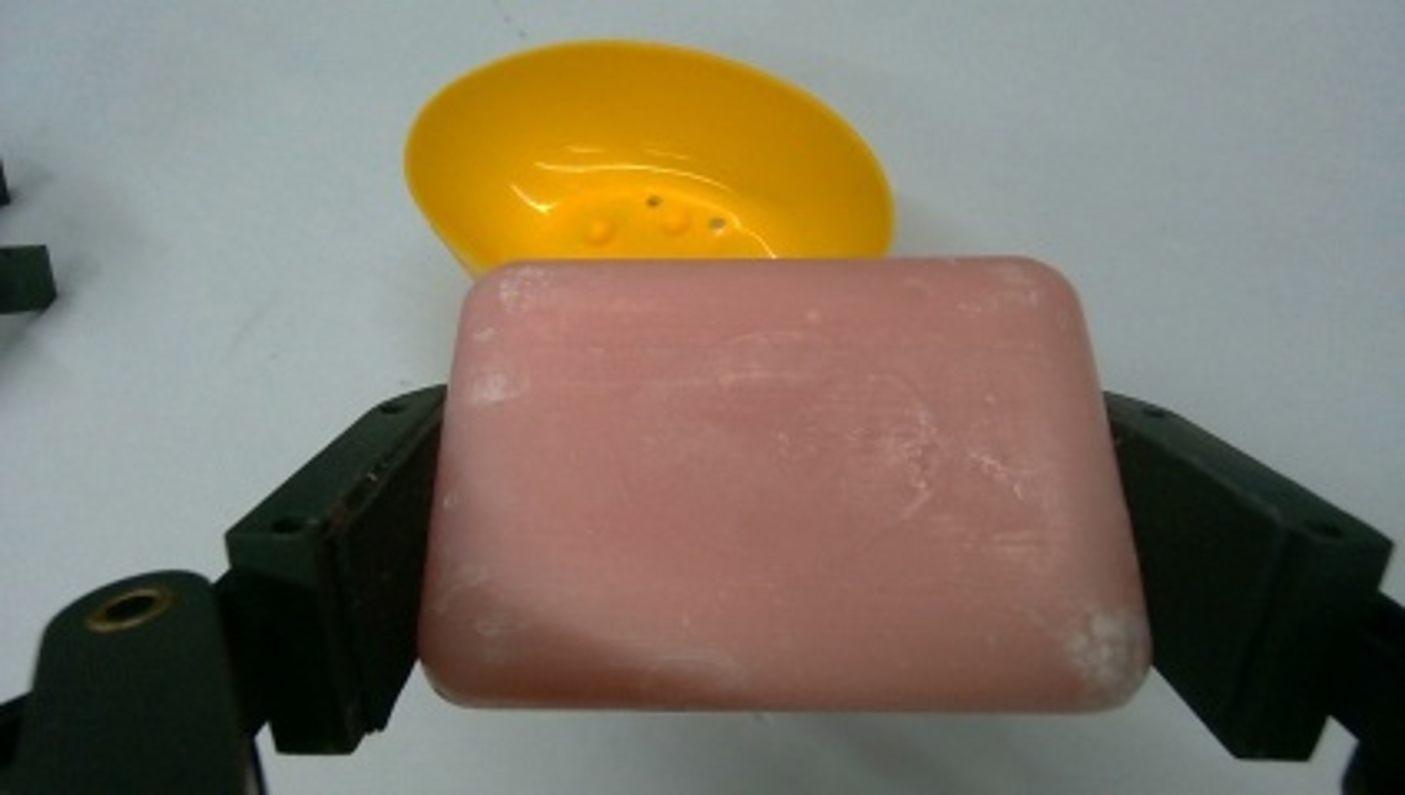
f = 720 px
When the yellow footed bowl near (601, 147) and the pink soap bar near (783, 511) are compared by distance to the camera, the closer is the pink soap bar.
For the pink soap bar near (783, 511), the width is 5cm.
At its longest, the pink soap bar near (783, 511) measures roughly 7cm.
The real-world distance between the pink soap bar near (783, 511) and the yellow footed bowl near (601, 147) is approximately 16cm.
